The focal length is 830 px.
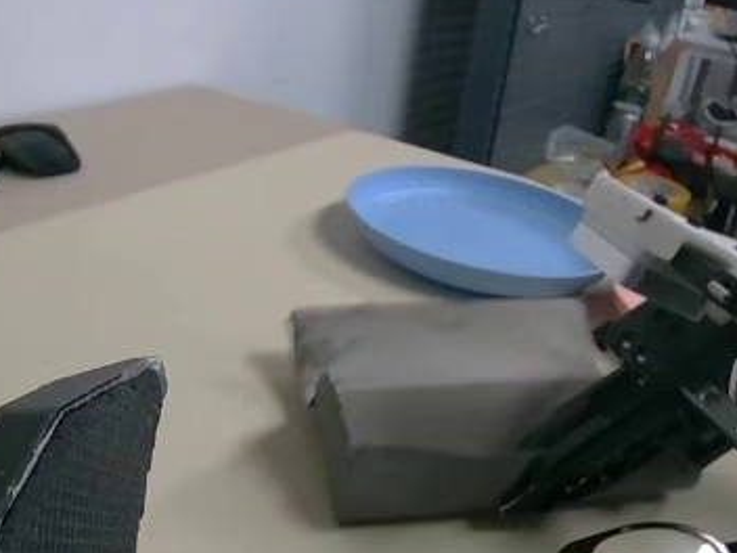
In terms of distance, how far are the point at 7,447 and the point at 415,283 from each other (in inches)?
18.12

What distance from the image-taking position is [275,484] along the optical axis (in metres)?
0.326

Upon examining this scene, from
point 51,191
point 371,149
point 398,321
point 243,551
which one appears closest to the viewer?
point 243,551

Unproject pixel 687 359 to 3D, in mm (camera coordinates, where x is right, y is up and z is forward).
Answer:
(116, -30, 298)

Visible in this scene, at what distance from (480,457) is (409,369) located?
45 millimetres

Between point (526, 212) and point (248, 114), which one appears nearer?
point (526, 212)

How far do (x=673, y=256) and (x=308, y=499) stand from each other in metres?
0.163

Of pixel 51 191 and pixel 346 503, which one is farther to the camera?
pixel 51 191

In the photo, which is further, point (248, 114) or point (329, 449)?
point (248, 114)

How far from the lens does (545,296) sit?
1.728ft

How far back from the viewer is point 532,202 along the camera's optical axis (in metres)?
0.666

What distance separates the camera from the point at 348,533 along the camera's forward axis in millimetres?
305

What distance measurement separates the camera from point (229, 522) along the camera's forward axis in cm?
30.2

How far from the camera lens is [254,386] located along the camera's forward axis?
1.282ft

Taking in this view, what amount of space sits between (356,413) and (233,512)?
0.195 ft

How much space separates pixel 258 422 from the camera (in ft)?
1.199

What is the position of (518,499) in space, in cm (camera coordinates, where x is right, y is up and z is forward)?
(5.9, -8.8, 32.0)

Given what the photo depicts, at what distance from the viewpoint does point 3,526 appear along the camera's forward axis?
0.205 feet

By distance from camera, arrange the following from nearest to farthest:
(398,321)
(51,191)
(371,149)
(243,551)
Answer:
1. (243,551)
2. (398,321)
3. (51,191)
4. (371,149)

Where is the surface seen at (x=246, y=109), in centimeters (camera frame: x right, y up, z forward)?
(-12.8, 17.4, 87.2)

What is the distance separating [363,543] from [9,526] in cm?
25.1

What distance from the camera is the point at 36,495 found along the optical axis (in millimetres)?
67

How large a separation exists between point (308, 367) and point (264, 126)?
0.521 m
